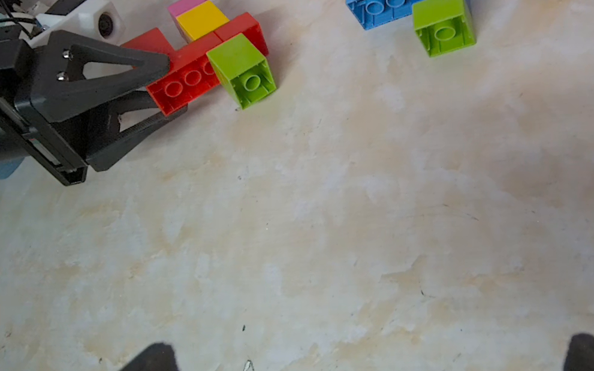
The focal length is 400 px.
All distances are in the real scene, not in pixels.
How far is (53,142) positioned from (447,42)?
27.9 cm

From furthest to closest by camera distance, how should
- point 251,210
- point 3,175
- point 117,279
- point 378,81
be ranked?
point 3,175, point 117,279, point 251,210, point 378,81

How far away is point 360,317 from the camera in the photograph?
9.44 inches

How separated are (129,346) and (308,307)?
160mm

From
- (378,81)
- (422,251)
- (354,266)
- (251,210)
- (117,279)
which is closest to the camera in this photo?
(422,251)

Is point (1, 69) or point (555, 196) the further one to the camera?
point (1, 69)

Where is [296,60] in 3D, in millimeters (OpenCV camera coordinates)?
(1, -96, 328)

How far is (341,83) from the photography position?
0.29m

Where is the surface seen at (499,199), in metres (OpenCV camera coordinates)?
(0.111, 0.007, 0.207)

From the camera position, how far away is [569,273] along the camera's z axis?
7.07 inches

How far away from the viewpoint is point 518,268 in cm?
19.3

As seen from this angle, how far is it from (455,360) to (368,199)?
0.10 meters

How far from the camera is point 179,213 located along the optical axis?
0.36 meters

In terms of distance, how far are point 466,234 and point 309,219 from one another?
0.347 feet

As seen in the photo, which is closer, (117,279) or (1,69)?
(1,69)

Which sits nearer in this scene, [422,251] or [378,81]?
[422,251]

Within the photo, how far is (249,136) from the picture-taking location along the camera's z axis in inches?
13.23

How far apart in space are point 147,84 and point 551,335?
298 millimetres

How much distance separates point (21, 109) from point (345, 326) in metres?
0.24

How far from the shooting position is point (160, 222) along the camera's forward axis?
0.37m

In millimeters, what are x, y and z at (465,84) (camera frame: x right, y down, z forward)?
(106, -59, 235)

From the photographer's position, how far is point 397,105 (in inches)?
10.25

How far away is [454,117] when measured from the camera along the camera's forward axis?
0.23 meters
